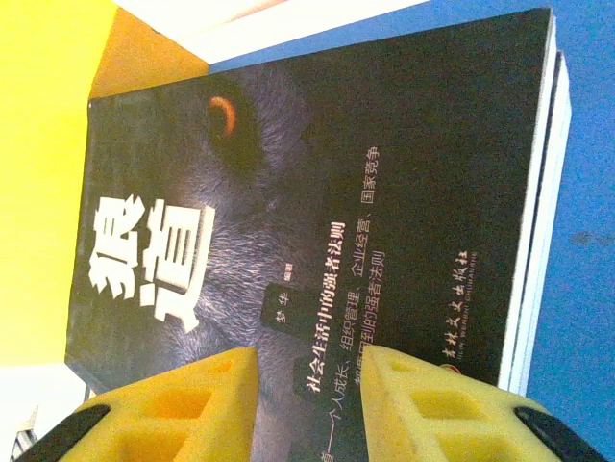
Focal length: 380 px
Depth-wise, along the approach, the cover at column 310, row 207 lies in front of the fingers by 1.3 inches.
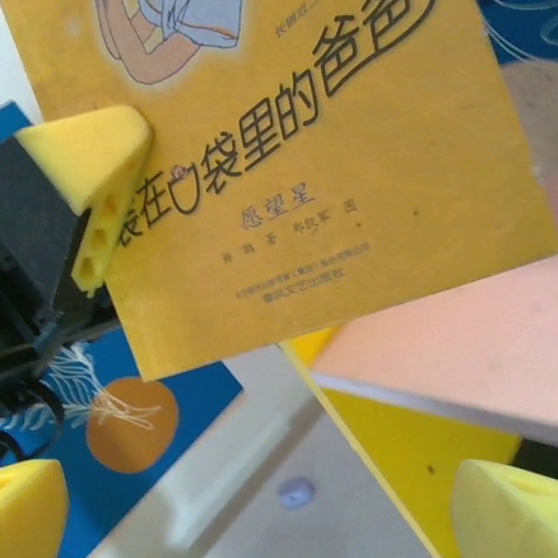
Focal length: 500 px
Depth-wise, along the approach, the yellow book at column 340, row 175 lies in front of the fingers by 2.9 inches.
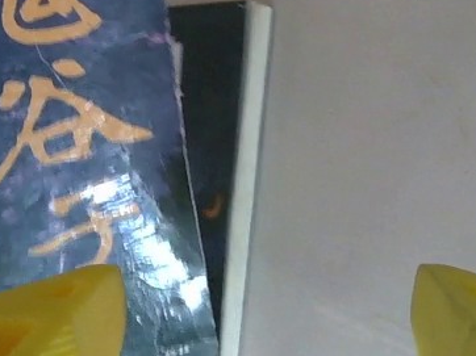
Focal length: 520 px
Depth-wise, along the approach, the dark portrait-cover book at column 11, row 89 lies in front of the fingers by 2.5 inches.
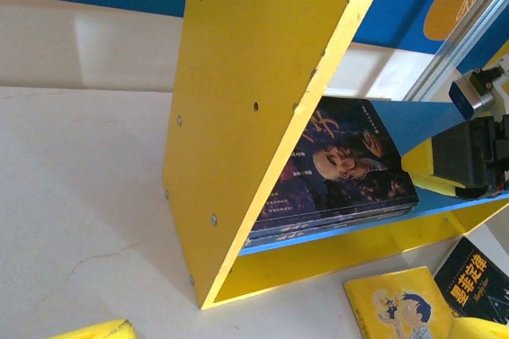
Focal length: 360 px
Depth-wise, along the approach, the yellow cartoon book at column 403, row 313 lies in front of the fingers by 12.0 inches.
